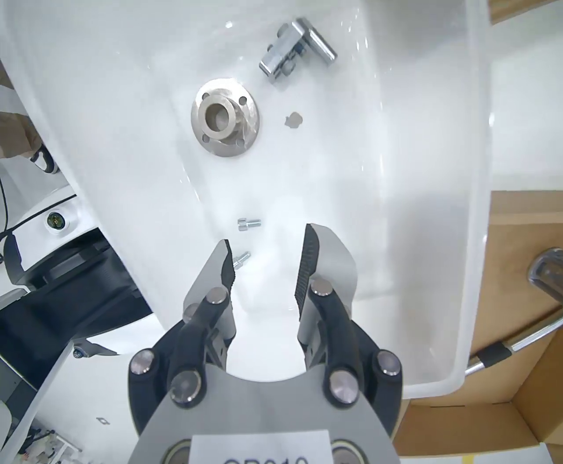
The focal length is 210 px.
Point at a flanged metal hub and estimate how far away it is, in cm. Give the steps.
Location: (225, 120)
Edges: (225, 78), (225, 157)
Size in the image = 157 - 78 = 79 px
Actual size ~ 6.3 cm
Depth = focal length * actual size / size in the image = 210 * 6.3 / 79 = 16.7 cm
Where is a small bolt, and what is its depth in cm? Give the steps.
Location: (245, 224)
Edges: (238, 224), (261, 224)
Size in the image = 261 - 238 = 23 px
Actual size ~ 2.4 cm
Depth = focal length * actual size / size in the image = 210 * 2.4 / 23 = 21.9 cm
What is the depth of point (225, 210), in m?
0.216
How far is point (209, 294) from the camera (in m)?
0.089
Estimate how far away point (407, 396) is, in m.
0.158
